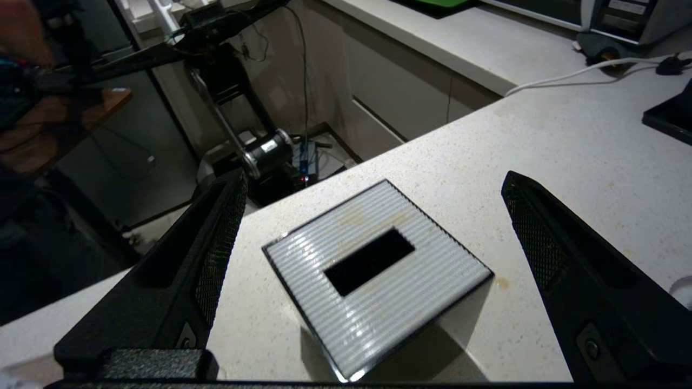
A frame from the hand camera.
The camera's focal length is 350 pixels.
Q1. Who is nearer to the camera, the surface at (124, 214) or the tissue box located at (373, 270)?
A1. tissue box located at (373, 270)

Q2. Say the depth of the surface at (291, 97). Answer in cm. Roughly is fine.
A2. 186

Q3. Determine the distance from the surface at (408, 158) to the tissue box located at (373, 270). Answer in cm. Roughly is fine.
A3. 34

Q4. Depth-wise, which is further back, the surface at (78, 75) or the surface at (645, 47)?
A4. surface at (78, 75)

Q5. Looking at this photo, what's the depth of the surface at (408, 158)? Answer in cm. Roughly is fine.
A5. 58

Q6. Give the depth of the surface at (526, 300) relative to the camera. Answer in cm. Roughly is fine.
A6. 40

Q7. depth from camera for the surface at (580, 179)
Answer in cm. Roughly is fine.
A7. 51

